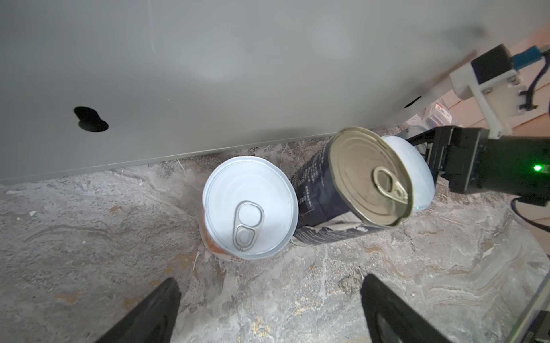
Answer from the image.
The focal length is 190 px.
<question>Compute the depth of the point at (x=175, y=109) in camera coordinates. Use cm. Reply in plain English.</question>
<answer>Somewhere near 13.9 cm.</answer>
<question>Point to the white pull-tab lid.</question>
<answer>(x=250, y=208)</answer>
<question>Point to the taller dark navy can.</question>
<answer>(x=369, y=178)</answer>
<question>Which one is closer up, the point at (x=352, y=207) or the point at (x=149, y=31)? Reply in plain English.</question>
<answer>The point at (x=149, y=31) is nearer the lens.</answer>
